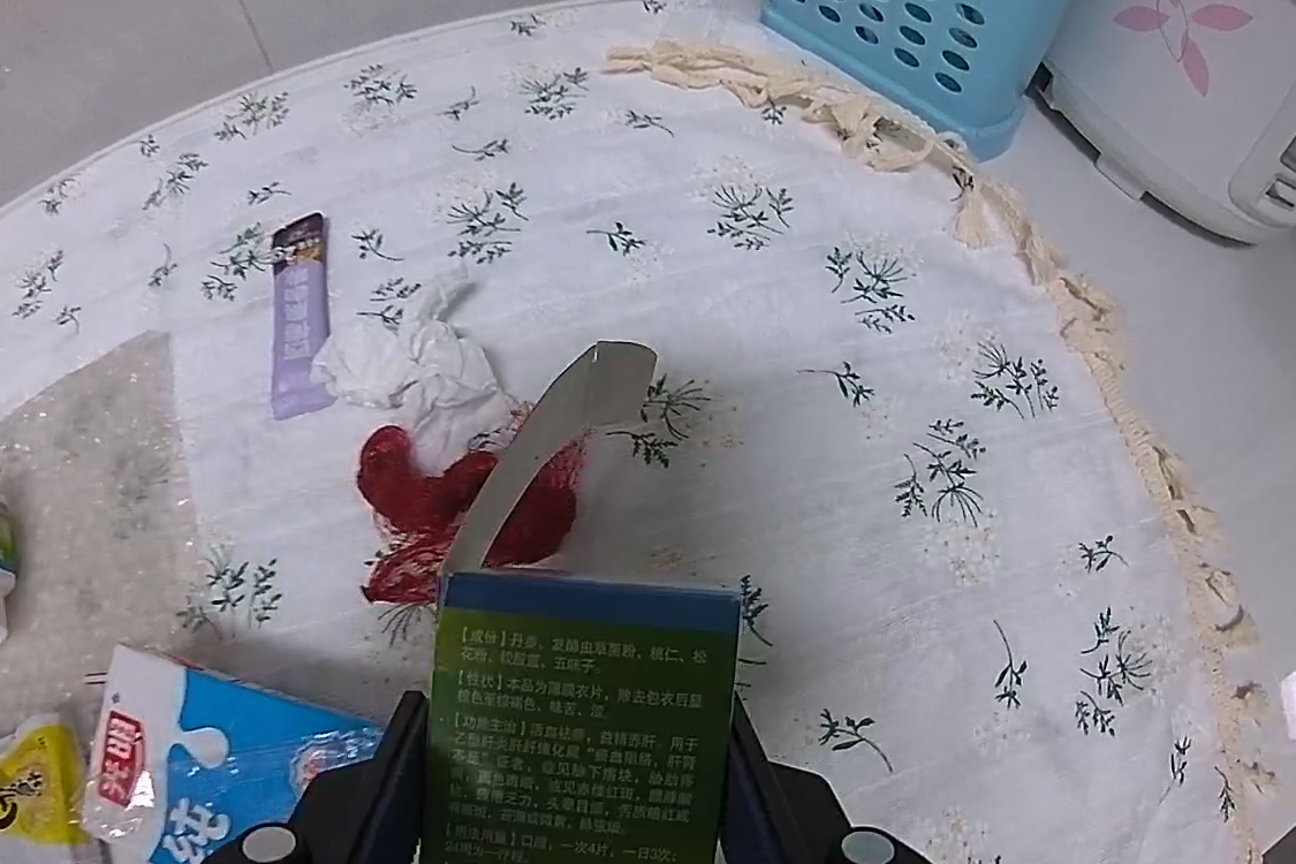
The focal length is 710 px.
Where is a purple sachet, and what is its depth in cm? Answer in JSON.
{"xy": [300, 318], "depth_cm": 27.1}
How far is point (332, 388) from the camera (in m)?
0.245
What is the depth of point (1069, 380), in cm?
24.3
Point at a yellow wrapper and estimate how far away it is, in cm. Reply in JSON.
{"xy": [13, 787], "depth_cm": 20.5}
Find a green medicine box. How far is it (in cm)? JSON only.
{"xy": [575, 787], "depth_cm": 10.1}
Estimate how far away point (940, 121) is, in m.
0.273
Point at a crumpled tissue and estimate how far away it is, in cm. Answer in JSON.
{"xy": [423, 362], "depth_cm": 24.3}
